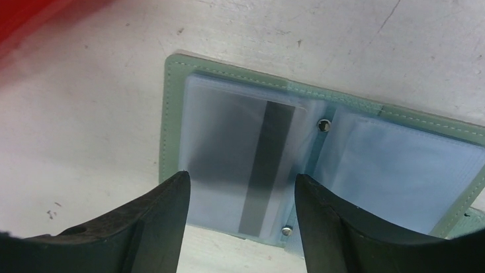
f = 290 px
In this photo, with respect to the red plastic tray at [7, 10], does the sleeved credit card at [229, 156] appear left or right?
right
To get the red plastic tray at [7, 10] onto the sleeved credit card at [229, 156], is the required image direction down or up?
down
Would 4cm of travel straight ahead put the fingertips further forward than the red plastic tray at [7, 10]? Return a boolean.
true
